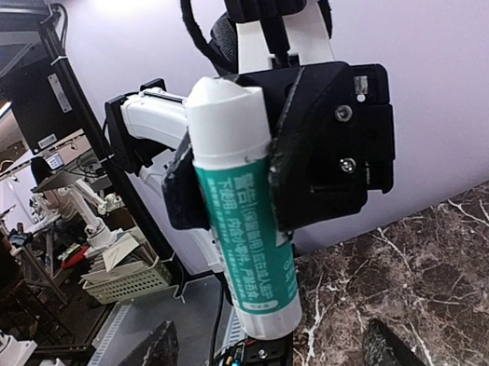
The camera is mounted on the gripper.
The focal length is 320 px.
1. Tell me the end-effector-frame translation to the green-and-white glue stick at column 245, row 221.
left 0.6 centimeters, up 4.1 centimeters and forward 0.7 centimeters
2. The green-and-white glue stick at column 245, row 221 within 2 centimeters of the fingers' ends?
no
